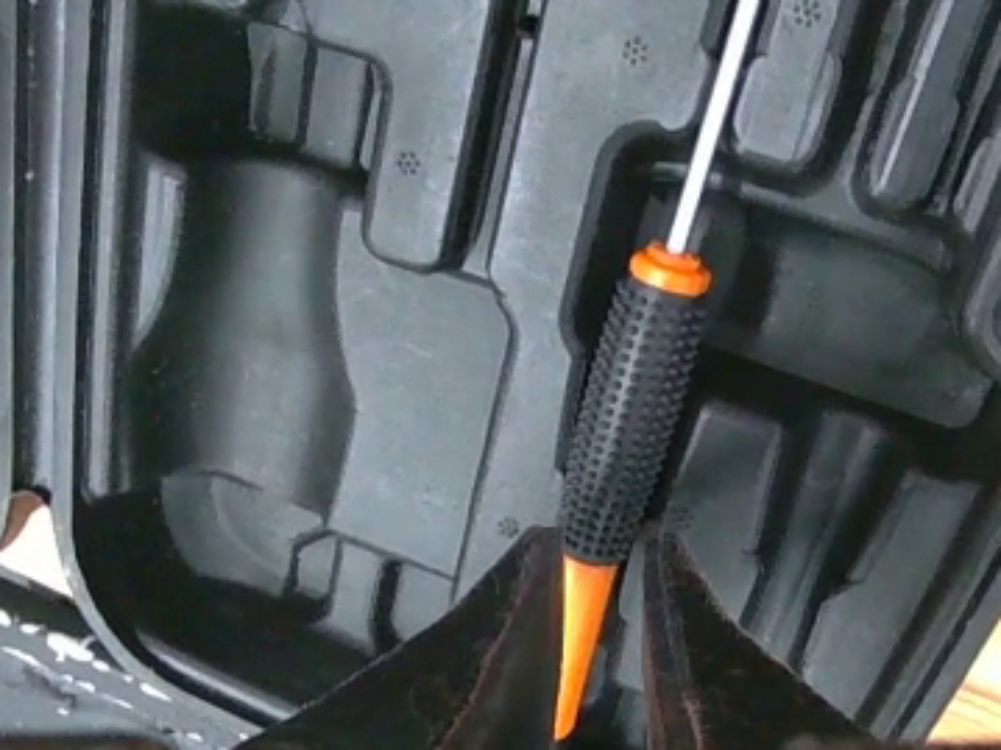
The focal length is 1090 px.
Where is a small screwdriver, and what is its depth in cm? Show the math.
Pixel: (639, 372)
Edges: (621, 286), (701, 308)
Apparent span = sqrt((701 - 621)^2 + (308 - 286)^2) = 83 px
Physical span: about 1.1 cm
Depth = focal length * physical span / apparent span = 1090 * 1.1 / 83 = 14.4 cm
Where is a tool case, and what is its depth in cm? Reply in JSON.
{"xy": [230, 107], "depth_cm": 17.1}
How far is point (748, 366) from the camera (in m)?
0.161
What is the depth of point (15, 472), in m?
0.180
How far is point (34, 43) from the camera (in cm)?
15.3
